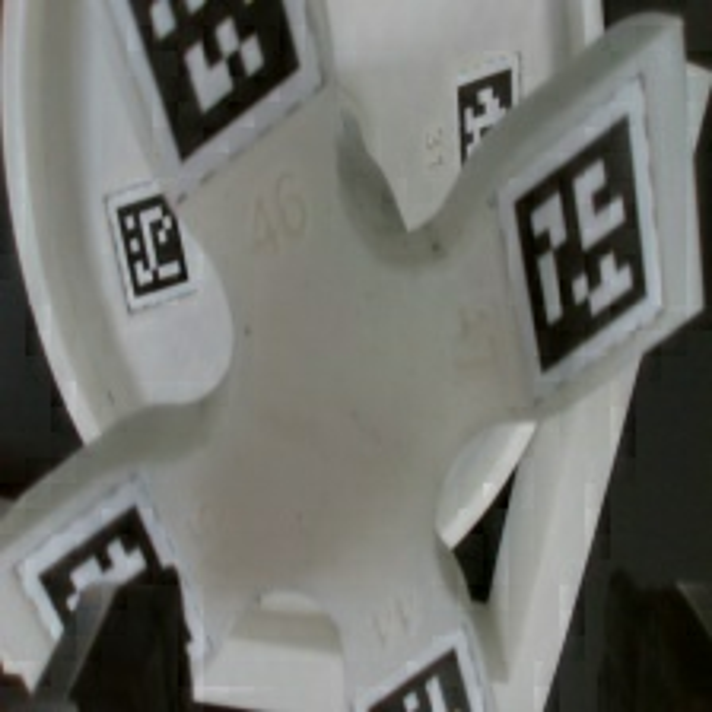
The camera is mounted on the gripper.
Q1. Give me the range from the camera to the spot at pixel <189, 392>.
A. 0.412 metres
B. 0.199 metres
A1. B.

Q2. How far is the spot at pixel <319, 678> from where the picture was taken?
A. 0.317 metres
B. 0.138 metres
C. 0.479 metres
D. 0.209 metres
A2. D.

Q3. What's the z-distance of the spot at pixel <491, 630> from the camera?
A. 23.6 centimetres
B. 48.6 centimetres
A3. A.

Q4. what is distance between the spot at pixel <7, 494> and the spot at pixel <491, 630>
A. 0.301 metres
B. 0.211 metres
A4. B.

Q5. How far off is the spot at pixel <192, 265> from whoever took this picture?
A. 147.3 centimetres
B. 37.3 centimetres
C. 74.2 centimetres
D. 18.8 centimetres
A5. D.

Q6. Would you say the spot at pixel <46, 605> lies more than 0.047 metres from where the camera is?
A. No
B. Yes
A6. B.

